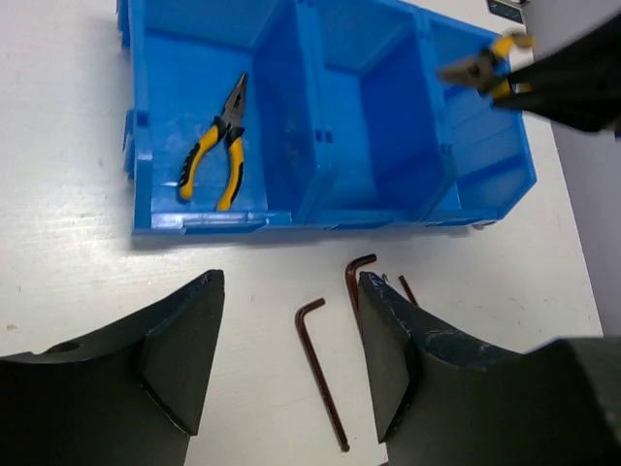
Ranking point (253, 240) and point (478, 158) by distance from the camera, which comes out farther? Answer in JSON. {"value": "point (478, 158)"}
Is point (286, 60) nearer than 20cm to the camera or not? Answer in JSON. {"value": false}
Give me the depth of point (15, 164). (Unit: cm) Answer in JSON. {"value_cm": 31.6}
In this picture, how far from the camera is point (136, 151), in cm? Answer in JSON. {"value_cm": 25.6}
